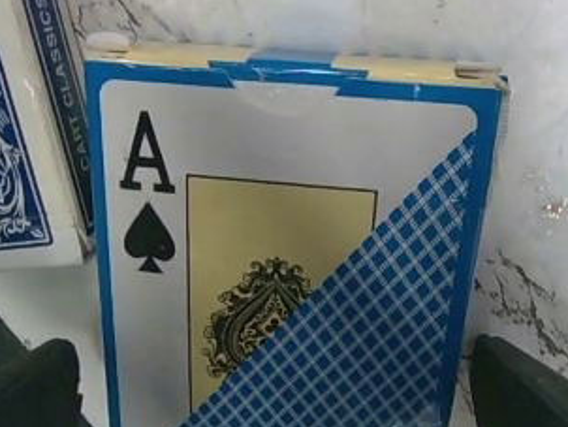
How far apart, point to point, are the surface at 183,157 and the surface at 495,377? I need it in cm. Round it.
That's roughly 7 centimeters.
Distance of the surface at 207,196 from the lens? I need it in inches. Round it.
It's about 5 inches away.
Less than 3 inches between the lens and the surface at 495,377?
no
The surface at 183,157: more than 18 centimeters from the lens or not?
no
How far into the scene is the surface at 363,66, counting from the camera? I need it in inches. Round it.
5 inches or so.
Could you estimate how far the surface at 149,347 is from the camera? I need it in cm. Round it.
I'd say 13 centimeters.
